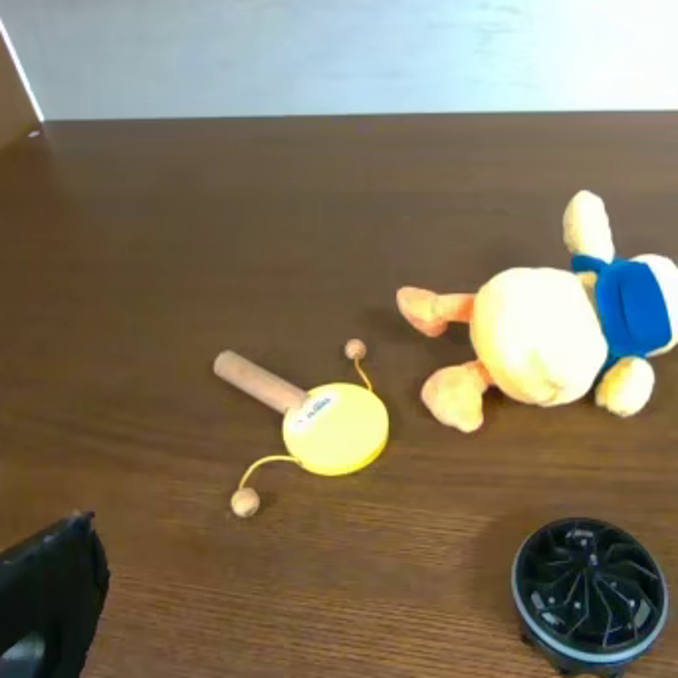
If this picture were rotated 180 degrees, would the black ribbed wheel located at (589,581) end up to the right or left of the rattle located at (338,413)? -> left
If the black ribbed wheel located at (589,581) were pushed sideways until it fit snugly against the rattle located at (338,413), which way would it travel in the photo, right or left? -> left
